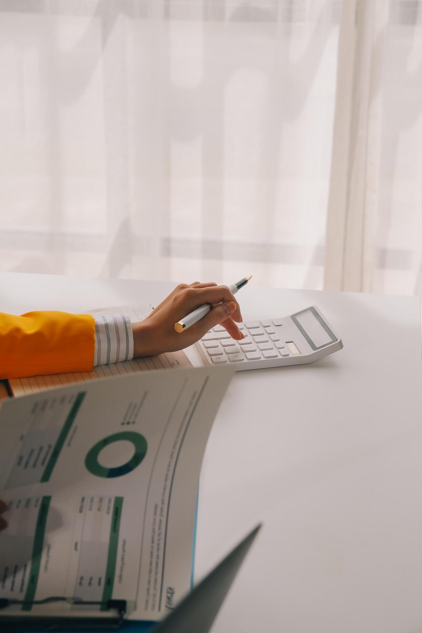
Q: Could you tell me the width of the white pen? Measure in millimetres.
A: 11 mm.
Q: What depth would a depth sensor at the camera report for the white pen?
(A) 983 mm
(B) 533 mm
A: (A) 983 mm
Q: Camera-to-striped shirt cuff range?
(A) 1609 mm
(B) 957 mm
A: (B) 957 mm
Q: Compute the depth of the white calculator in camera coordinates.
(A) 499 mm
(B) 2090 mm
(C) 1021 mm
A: (C) 1021 mm
